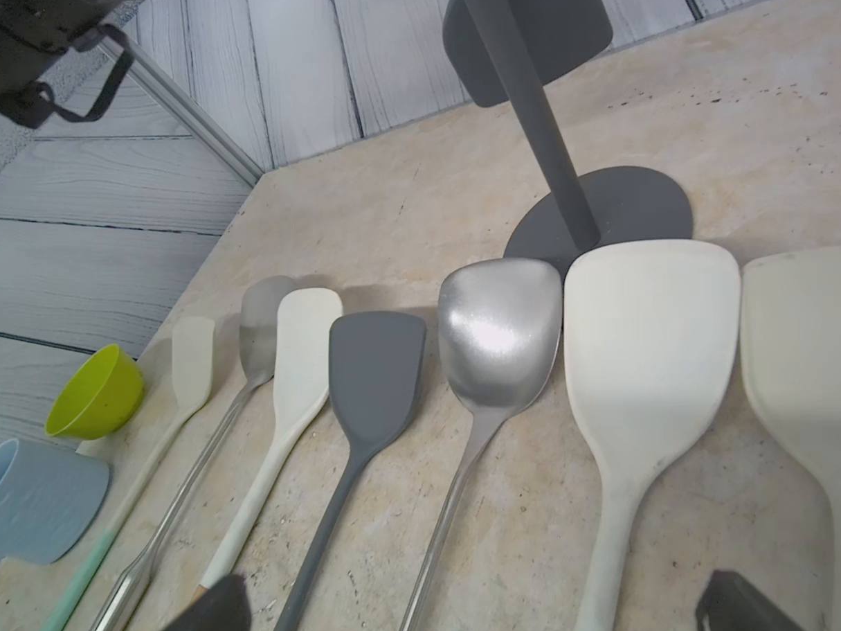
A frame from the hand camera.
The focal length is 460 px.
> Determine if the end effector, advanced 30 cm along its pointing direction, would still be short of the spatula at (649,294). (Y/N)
N
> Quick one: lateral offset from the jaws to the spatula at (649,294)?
right by 8.4 cm
